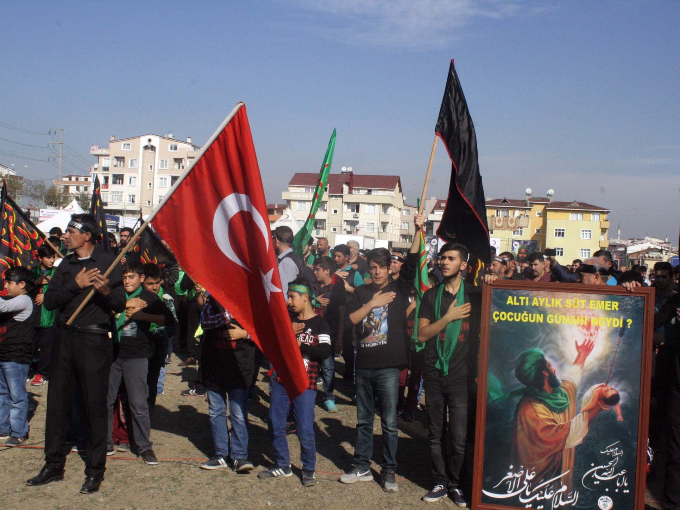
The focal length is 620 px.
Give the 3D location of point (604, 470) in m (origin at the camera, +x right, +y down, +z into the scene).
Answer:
(2.04, 1.66, 4.77)

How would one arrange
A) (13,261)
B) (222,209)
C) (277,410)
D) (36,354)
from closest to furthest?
(222,209) → (277,410) → (13,261) → (36,354)

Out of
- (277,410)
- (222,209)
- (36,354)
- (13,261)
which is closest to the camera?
(222,209)

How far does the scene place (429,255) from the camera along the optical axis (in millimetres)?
20636

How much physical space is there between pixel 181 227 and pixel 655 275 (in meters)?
6.22

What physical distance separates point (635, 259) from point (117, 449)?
44.0 metres

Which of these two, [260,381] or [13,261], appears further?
[260,381]

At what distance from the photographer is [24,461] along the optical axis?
5652mm

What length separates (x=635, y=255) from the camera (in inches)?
2725

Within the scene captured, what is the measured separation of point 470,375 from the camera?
5520 millimetres

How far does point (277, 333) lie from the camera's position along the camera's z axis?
4.59 m

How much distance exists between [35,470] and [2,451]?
0.71 meters

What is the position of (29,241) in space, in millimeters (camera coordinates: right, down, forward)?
(-4193, -185, 8241)

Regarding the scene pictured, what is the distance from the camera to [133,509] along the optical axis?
189 inches

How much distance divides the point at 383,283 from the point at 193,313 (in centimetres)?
602

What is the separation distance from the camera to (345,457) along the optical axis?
6.28m

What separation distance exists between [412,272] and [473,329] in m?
1.00

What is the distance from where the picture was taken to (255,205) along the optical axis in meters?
4.62

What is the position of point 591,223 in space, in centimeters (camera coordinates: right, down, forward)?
(3023, -377, 7454)

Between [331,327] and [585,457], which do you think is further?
[331,327]

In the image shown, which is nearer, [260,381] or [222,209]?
[222,209]

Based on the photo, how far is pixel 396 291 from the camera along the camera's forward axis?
586 cm

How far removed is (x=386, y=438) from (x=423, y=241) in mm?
1866
